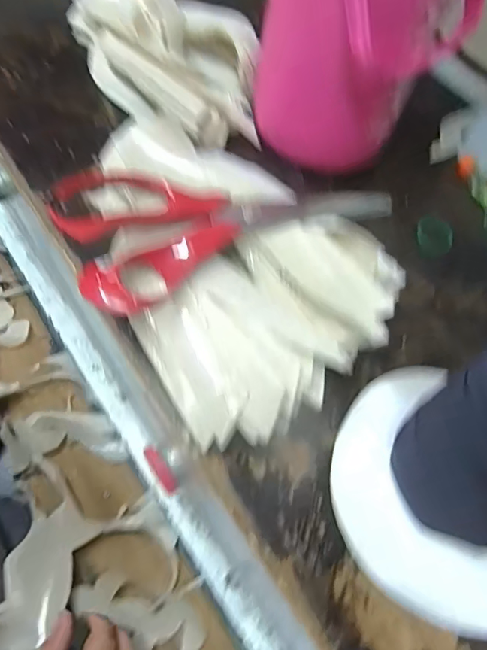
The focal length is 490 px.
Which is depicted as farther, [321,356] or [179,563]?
[179,563]

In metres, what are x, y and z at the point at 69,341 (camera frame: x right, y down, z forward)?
(-0.191, 0.019, 0.534)

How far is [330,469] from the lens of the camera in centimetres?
26.9

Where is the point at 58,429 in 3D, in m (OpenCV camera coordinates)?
(-0.218, 0.123, 0.574)

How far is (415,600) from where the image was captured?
0.784 feet

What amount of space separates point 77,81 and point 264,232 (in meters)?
0.25

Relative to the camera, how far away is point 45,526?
1.662 feet

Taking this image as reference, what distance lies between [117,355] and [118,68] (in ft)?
0.86

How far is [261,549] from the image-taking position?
249mm

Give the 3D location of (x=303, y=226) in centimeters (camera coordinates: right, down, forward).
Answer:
(3.7, -6.0, 29.6)

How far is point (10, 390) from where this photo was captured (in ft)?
1.86

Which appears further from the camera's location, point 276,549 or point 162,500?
point 162,500

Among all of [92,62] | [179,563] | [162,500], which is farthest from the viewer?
[179,563]

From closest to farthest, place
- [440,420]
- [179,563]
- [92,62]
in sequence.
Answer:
[440,420] → [92,62] → [179,563]

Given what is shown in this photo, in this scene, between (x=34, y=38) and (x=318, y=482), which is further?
(x=34, y=38)

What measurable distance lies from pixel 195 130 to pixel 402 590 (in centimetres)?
31.7

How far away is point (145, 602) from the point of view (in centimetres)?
49.1

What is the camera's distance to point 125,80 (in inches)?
15.20

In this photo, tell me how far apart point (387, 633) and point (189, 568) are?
0.33 metres

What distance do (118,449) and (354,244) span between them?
1.287 feet

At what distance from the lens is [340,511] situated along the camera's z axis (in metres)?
0.26

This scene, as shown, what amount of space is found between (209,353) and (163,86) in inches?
9.13

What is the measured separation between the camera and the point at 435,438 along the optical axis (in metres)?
0.22
